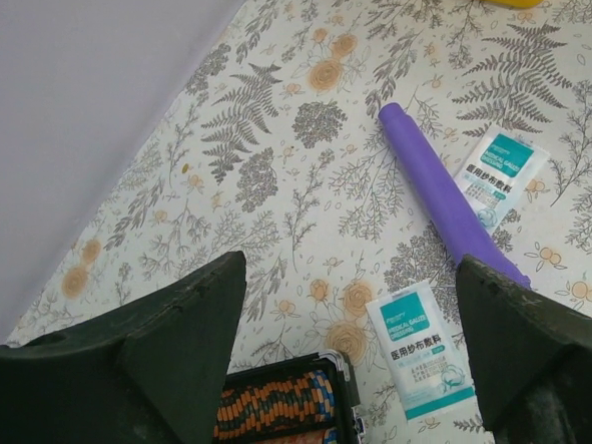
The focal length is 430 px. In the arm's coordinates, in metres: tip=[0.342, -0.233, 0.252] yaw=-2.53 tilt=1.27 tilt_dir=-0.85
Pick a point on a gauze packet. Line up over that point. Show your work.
Gauze packet: pixel (420, 359)
Spot straight below the gripper: (446, 328)
Gap right in the image ≈ -0.023 m
Gap up in the image ≈ -0.023 m
Image right, in the arm's axes = (cos(yaw), sin(yaw)) = (cos(-2.53), sin(-2.53)) = (-0.819, -0.574)
Image up, in the arm's axes = (-sin(yaw), cos(yaw)) = (0.574, -0.819)
Move = gap right × image right + gap up × image up = -0.023 × (-0.819, -0.574) + (-0.023) × (0.574, -0.819) = (0.006, 0.032) m
Target = tip + move = (0.342, -0.233) + (0.006, 0.032) = (0.348, -0.201) m
Distance to move = √(0.006² + 0.032²) = 0.033 m
Lined up before the move (within 0.02 m)? 0.033 ≥ 0.02, so no
